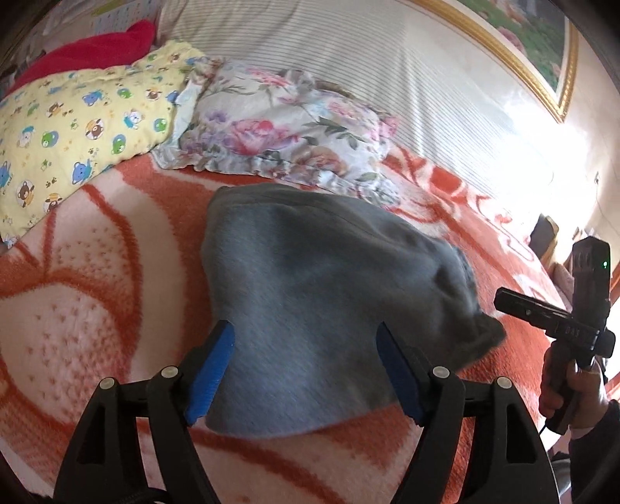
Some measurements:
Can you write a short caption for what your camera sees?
A gripper reaches toward a grey piece of fabric on a bed with patterned bedding and pillows.
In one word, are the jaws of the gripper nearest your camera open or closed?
Open
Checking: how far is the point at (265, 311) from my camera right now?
approximately 0.159m
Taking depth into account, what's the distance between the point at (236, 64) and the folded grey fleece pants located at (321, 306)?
approximately 0.475m
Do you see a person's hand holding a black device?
Yes, a hand at the right side is holding a black device.
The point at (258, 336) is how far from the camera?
approximately 0.144m
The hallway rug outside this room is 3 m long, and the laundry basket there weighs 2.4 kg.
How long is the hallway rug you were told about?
The hallway rug is 3 m long.
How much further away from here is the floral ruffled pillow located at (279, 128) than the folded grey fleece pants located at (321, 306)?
approximately 0.168m
